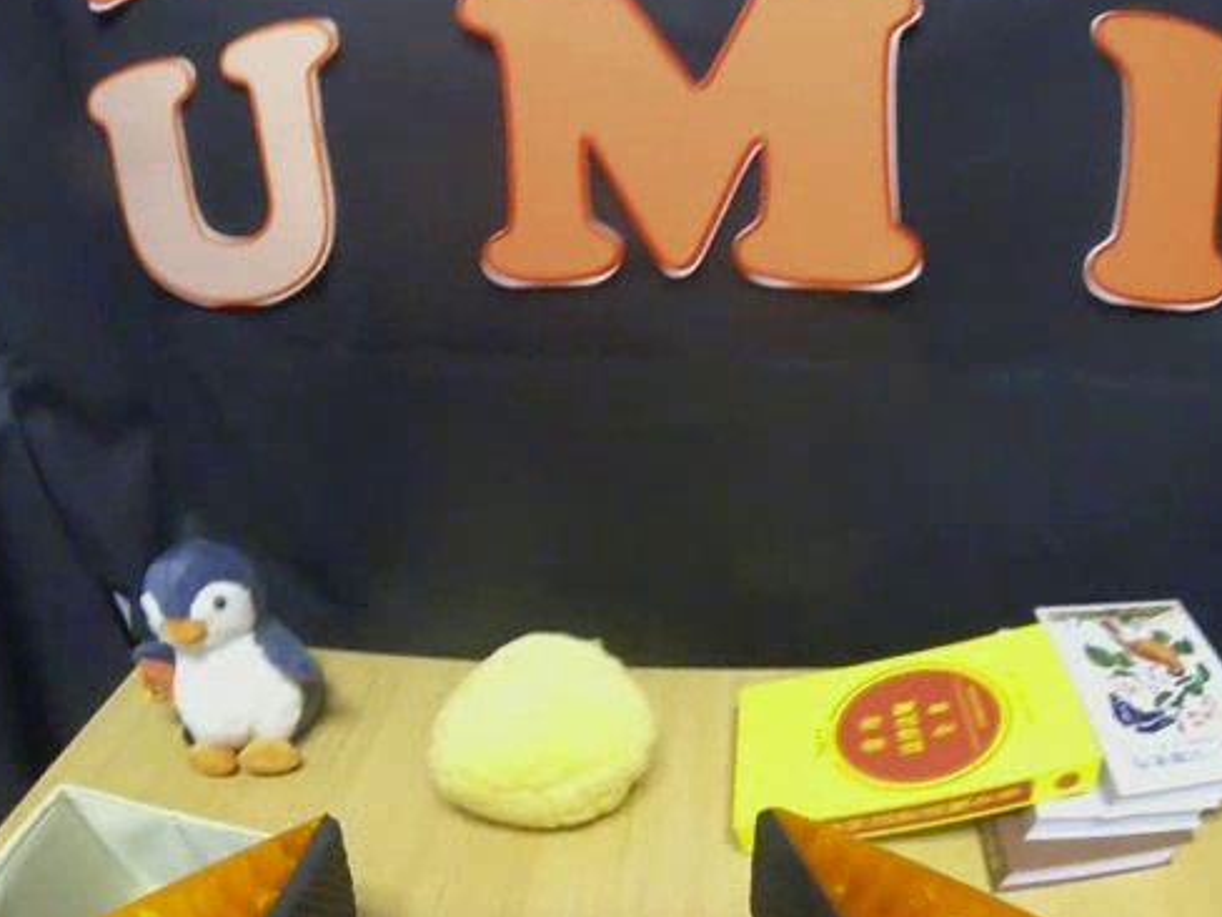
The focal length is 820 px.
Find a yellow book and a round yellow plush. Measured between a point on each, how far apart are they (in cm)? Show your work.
Yellow book: at (935, 735), depth ≈ 53.2 cm
Round yellow plush: at (544, 730), depth ≈ 55.1 cm
Gap across the image ≈ 28.6 cm
Depth gap = 55.1 - 53.2 = 1.9 cm
Distance = sqrt(gap across the image^2 + depth gap^2) = sqrt(28.6^2 + 1.9^2) = 28.7 cm
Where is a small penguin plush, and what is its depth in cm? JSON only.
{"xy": [244, 672], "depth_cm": 63.1}
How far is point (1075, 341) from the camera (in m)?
0.60
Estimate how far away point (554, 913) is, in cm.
51.1
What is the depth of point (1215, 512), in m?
0.62
